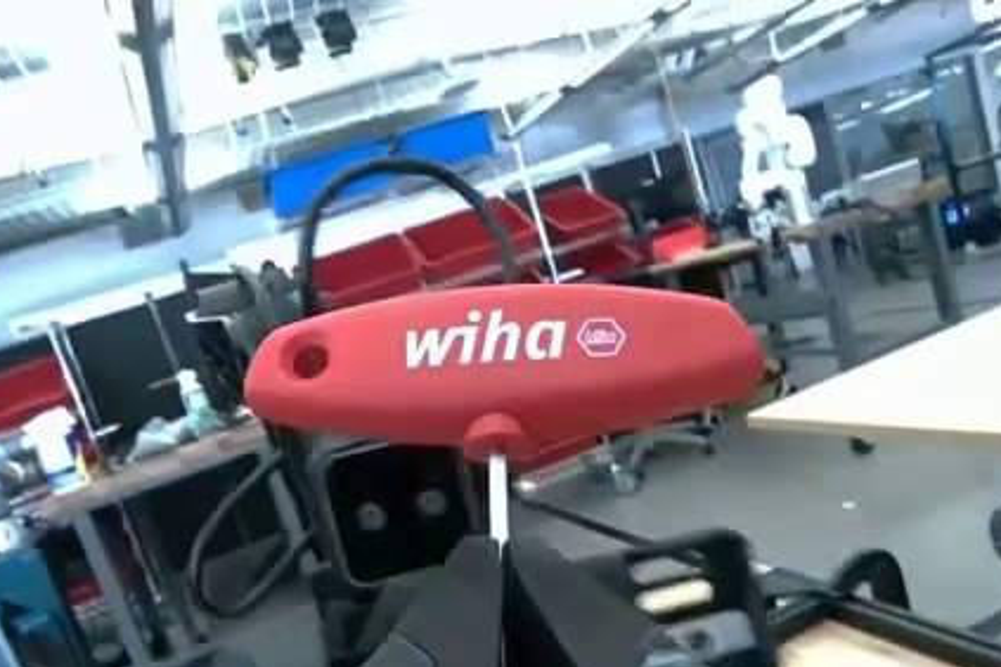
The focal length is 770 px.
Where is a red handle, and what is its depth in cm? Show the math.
Pixel: (512, 367)
Edges: (246, 391), (761, 351)
Span in pixels = √((761 - 246)² + (391 - 351)²) = 517 px
Real span ≈ 7.6 cm
Depth = focal length × real span / span in pixels = 770 × 7.6 / 517 = 11.3 cm
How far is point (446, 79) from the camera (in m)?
4.374
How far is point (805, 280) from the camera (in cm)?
348.2
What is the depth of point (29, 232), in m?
4.357
